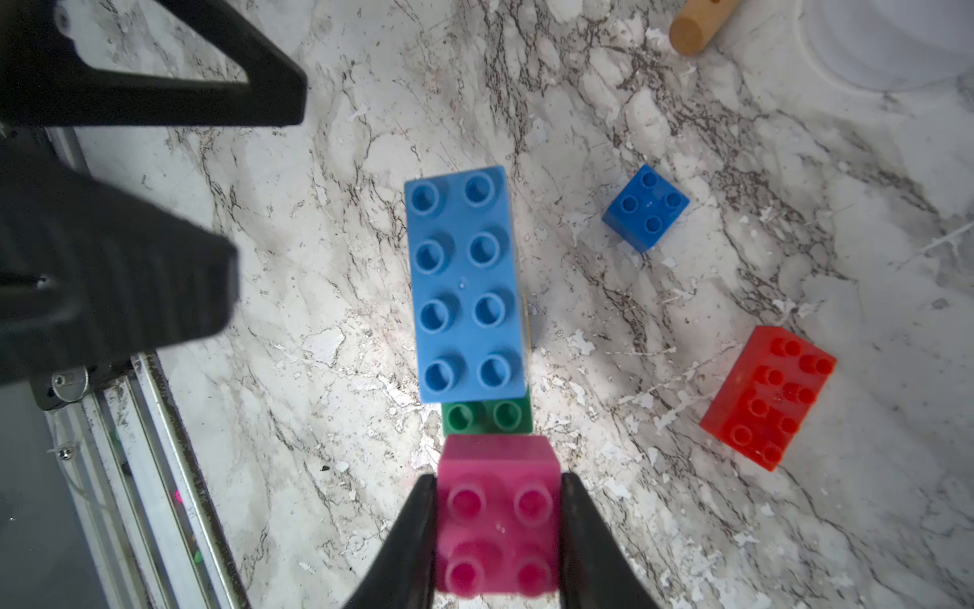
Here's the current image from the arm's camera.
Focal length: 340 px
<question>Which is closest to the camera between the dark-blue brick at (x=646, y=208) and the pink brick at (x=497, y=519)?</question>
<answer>pink brick</answer>
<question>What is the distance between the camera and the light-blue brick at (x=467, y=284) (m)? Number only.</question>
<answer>0.098</answer>
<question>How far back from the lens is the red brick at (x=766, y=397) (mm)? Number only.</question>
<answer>176</answer>
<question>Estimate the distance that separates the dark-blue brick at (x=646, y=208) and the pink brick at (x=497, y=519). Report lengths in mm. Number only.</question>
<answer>166</answer>
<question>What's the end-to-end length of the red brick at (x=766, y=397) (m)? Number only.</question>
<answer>0.062</answer>
